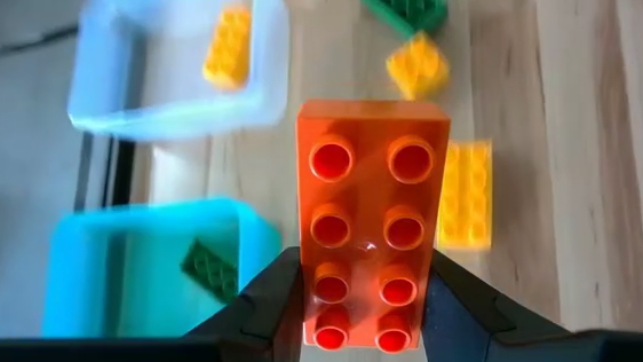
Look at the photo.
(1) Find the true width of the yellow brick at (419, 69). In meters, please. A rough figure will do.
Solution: Close to 0.03m.
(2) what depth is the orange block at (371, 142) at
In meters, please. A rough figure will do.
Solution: Approximately 0.08m.
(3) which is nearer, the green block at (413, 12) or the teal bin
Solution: The green block, it seems.
